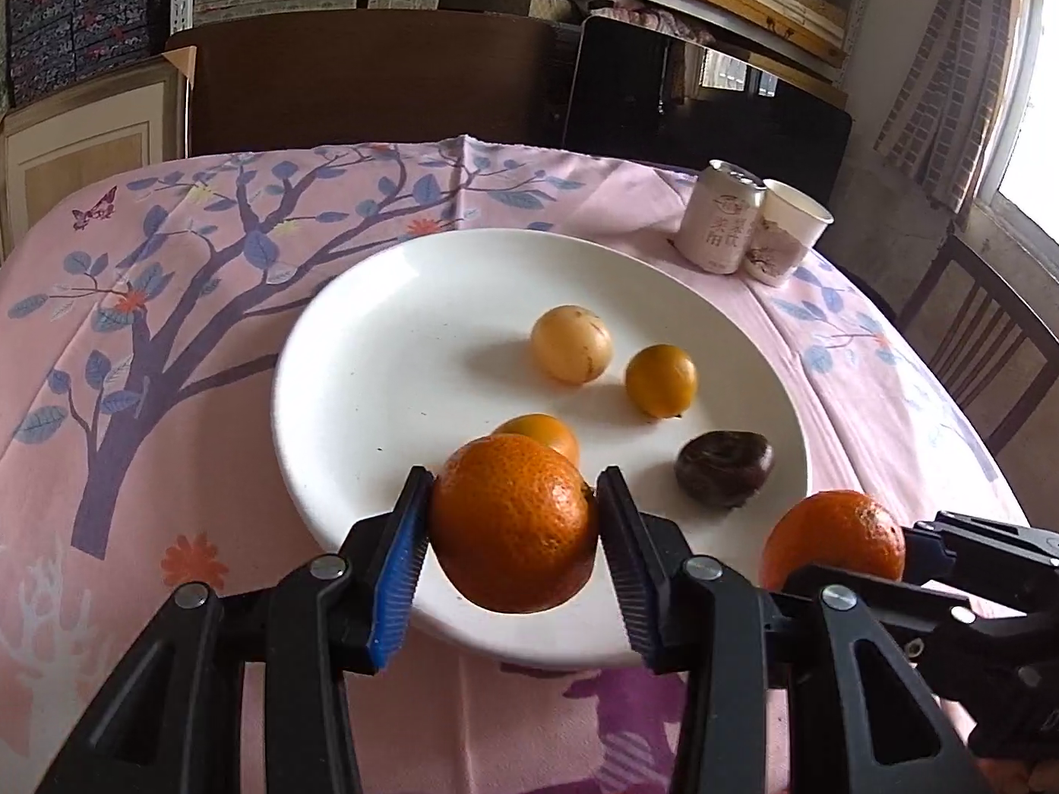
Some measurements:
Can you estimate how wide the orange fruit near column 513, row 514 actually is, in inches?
Approx. 1.5 in

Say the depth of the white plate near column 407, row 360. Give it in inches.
Approx. 9.1 in

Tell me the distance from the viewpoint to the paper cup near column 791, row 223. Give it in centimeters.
Approx. 33.8 cm

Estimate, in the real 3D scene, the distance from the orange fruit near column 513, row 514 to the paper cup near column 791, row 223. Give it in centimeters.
Approx. 37.3 cm

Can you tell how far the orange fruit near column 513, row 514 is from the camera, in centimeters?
Approx. 9.6 cm

